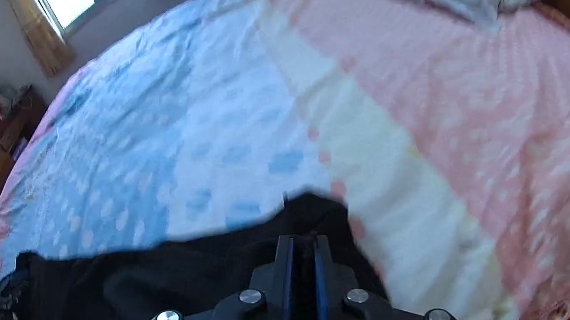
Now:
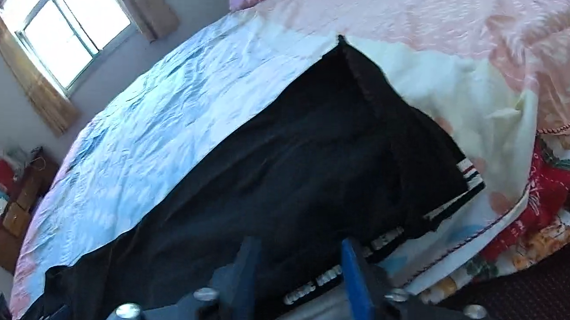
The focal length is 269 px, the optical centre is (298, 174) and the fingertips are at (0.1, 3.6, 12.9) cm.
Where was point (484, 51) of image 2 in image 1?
[500, 216]
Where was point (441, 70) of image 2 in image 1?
[436, 231]
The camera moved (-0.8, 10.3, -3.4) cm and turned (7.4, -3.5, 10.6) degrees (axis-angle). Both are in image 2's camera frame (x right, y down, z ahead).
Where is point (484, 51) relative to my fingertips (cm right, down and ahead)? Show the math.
Match in image 1: (500, 216)
Lens distortion: too large to triangulate
Depth ≈ 13.9 cm
Right of the camera ≈ 12.9 cm
Down from the camera ≈ -8.6 cm
Offset = (right, down, depth) - fingertips = (12.9, -8.6, 13.9) - (0.1, 3.6, 12.9) = (12.8, -12.2, 1.0) cm
Would closing now pinch that exact spot? no
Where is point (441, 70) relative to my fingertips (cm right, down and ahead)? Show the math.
Match in image 1: (436, 231)
Lens distortion: too large to triangulate
Depth ≈ 15.8 cm
Right of the camera ≈ 9.9 cm
Down from the camera ≈ -7.3 cm
Offset = (right, down, depth) - fingertips = (9.9, -7.3, 15.8) - (0.1, 3.6, 12.9) = (9.8, -10.9, 2.9) cm
Would closing now pinch that exact spot? no
